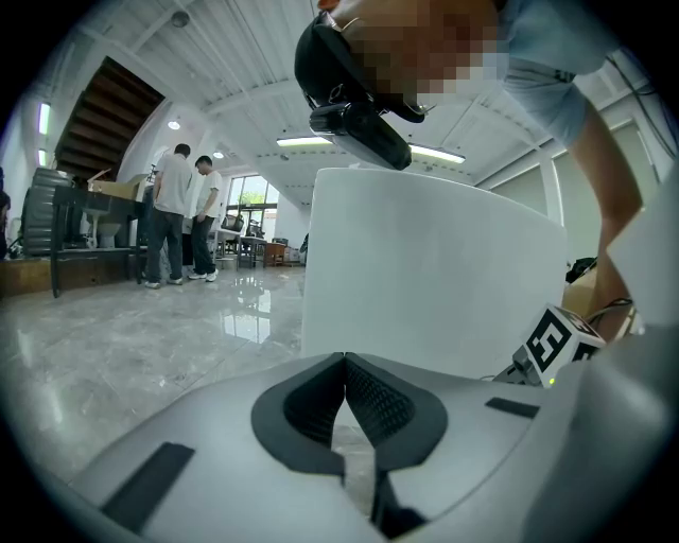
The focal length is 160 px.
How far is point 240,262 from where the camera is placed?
368.1 cm

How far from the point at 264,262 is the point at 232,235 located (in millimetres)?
1515

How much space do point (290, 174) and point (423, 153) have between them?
3.64 meters

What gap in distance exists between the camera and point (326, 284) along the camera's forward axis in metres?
0.28

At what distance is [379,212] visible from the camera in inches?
10.17

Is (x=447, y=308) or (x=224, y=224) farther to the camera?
(x=224, y=224)

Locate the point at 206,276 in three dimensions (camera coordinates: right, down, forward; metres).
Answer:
(-1.845, 0.041, 1.795)

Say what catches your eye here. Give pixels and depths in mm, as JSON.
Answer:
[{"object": "bathtub wall", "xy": [424, 277], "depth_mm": 257}]

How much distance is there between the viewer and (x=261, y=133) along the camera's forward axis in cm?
243.6

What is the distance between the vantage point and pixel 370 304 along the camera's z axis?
0.27 metres

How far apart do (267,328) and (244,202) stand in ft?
20.36

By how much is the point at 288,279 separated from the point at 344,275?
259.1 cm

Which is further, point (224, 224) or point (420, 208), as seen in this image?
point (224, 224)

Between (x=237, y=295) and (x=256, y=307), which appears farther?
(x=237, y=295)

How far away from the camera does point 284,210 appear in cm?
509.8

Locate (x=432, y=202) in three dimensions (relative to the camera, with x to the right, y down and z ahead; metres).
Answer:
(0.162, -0.128, 0.248)

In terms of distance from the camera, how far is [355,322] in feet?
0.90

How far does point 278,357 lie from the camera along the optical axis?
0.57 meters
